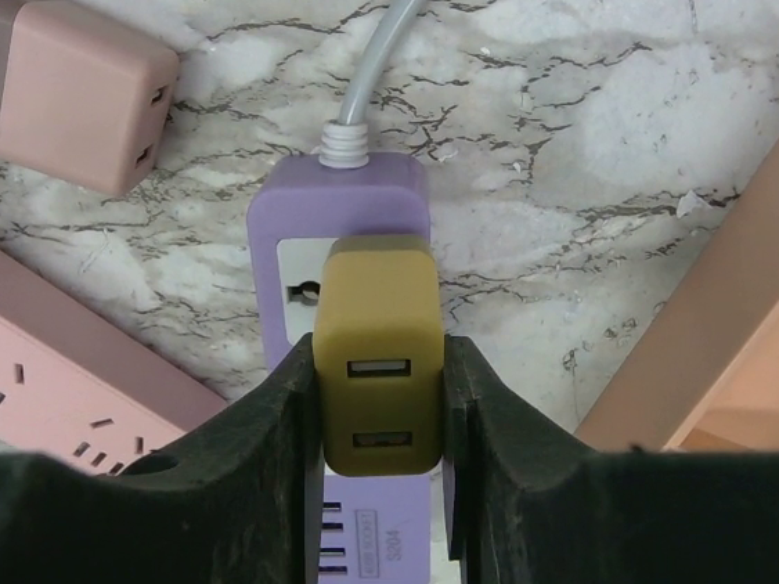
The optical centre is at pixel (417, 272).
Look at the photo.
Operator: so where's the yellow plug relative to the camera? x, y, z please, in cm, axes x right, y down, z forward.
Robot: (-0.8, 0.9, 12.3)
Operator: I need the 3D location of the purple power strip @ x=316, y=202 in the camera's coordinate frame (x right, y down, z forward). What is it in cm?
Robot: (-2.6, -1.8, 15.4)
